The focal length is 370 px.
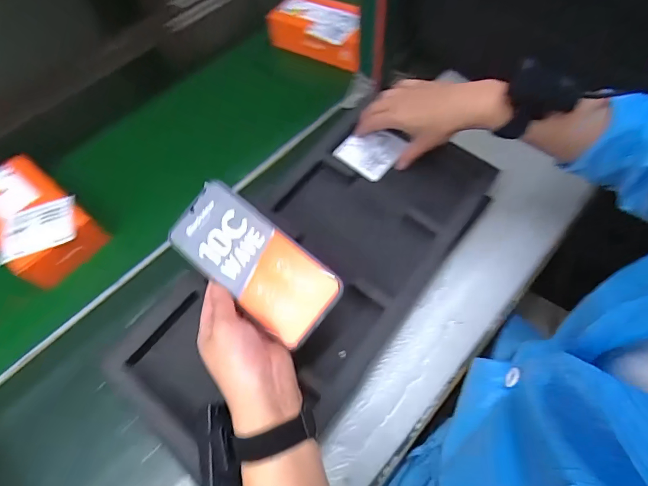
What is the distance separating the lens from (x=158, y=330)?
413 millimetres

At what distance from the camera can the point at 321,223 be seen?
1.514ft

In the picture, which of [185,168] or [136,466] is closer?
[136,466]

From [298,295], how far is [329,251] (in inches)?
4.06

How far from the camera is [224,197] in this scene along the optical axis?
14.65 inches

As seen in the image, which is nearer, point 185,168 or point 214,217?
point 214,217

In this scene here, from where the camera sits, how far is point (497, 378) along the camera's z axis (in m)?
0.370

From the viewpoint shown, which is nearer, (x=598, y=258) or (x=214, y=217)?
(x=214, y=217)

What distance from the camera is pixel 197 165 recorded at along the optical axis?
0.951 meters

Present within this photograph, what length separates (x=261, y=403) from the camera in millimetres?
281

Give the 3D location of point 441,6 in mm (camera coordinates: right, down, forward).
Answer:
(217, -437, 687)

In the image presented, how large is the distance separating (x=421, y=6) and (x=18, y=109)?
1.701 metres

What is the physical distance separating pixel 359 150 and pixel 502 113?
7.60 inches

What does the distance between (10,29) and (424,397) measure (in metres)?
1.853

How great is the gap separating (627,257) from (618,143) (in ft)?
2.017

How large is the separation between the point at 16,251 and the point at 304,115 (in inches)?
23.74

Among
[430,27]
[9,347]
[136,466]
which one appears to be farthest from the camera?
[430,27]

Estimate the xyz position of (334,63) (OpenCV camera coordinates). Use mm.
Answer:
(19, -337, 699)

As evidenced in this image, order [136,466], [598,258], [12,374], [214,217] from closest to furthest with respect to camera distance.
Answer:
[214,217] → [136,466] → [12,374] → [598,258]

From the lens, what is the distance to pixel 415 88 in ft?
1.530

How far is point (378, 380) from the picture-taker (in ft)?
1.424

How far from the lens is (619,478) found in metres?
0.164

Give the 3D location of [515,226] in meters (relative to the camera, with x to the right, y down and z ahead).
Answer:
(0.264, -0.023, 0.512)
